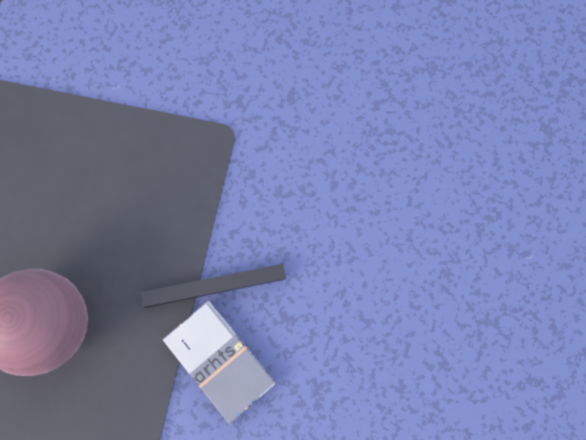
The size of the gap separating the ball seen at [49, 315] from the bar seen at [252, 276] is 4 cm.
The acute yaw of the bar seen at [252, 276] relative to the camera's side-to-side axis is 11 deg.
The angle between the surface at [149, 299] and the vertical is 90 deg.
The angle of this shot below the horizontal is 76 deg.
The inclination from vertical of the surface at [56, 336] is 38 deg.
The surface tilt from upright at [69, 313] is 27 deg.
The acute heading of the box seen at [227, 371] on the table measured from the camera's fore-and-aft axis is 39 deg.
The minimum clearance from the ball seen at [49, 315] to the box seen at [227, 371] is 5 cm.
